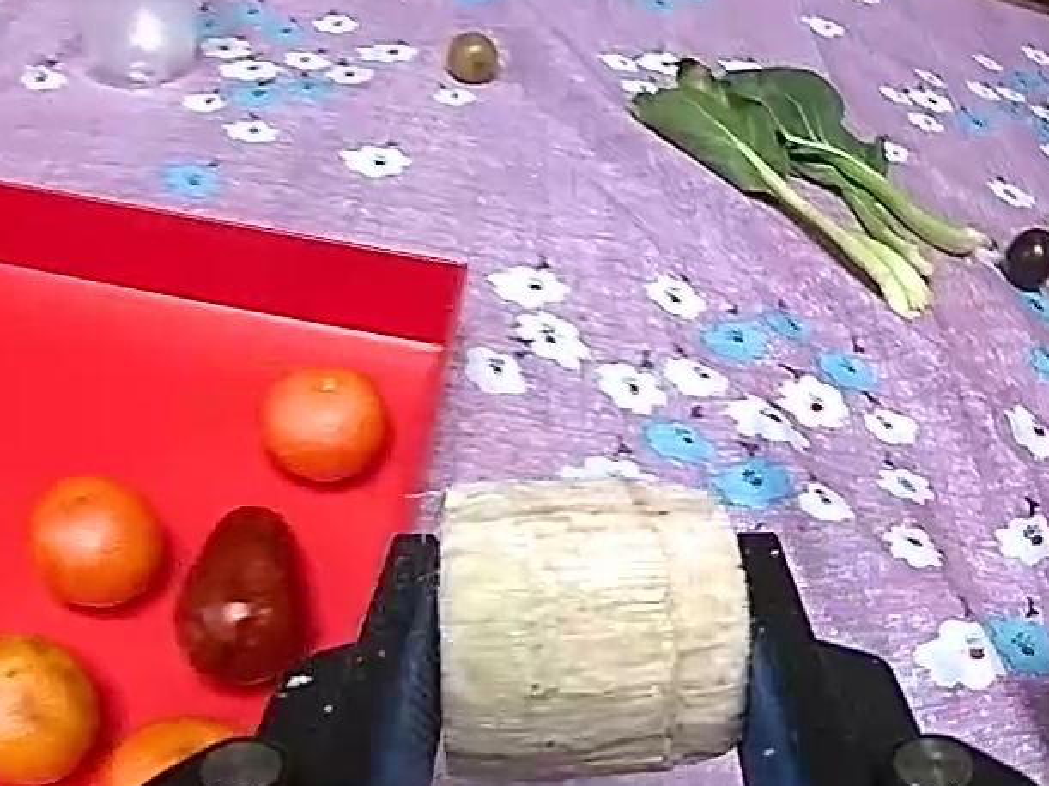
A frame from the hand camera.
Query: Someone sharing the camera's viewpoint is told to glance toward the red tray at x=33, y=335. With 12 o'clock straight ahead, should they glance nearer 9 o'clock or 3 o'clock?
A: 3 o'clock
B: 9 o'clock
Result: B
Query: If an object sitting exactly at the photo's centre swapped places with the red tray at x=33, y=335, which way would the red tray at x=33, y=335 move, right or left?
A: right
B: left
Result: A
